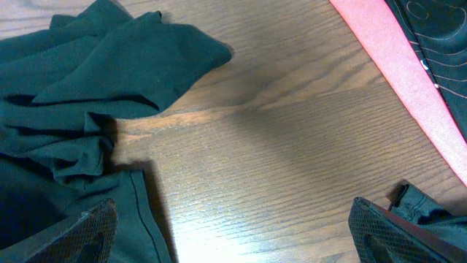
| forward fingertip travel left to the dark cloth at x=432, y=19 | 0.257 m. |
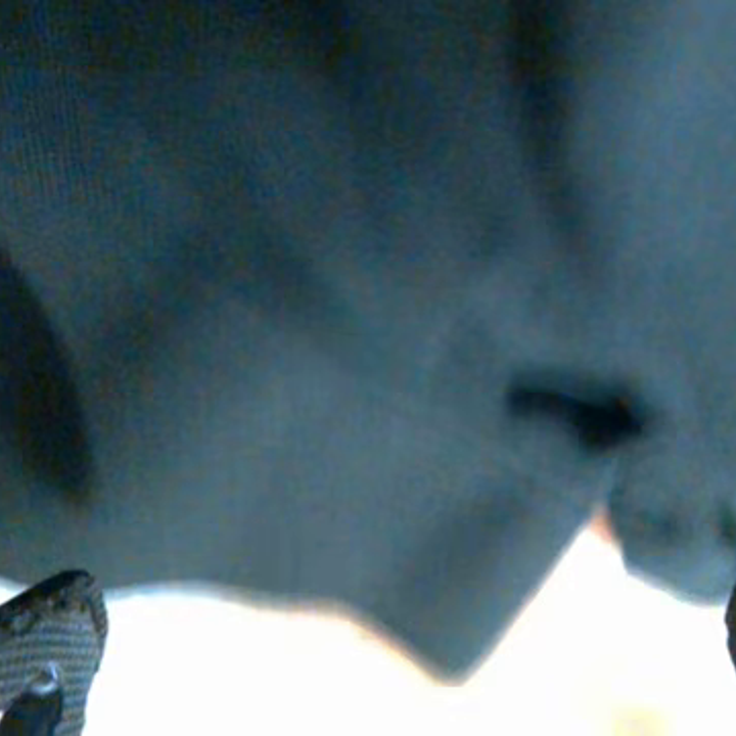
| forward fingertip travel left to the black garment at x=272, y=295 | 0.048 m. |
